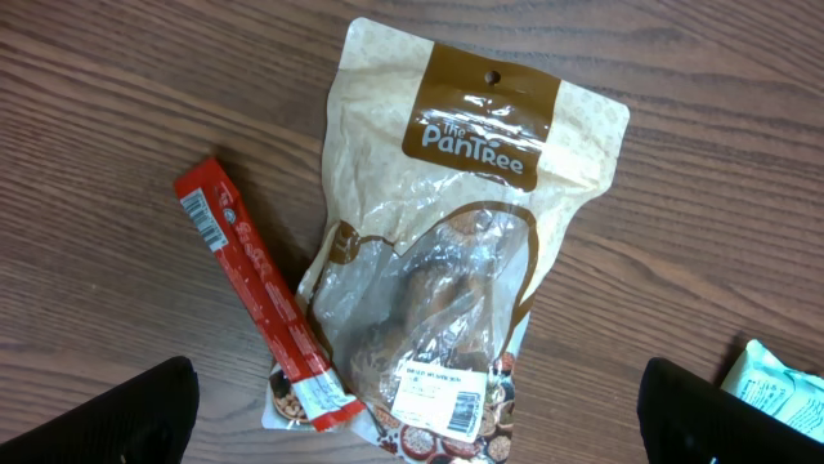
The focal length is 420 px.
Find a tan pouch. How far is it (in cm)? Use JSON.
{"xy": [452, 258], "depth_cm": 21.5}
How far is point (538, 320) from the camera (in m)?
0.259
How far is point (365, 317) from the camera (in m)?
0.223
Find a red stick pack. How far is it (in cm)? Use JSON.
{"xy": [256, 290], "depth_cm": 21.8}
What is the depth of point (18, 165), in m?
0.213
